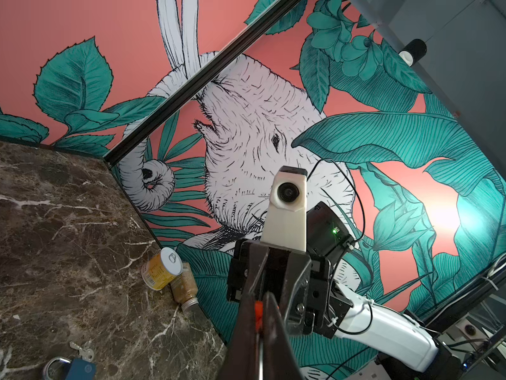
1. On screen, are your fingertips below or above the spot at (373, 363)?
The fingertips appear above the spot at (373, 363) in the frame.
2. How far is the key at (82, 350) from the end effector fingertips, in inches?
Looks like 16 inches.
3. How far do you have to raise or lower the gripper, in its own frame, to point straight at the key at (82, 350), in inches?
It's 11 inches down.
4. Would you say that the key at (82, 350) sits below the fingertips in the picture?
Yes.
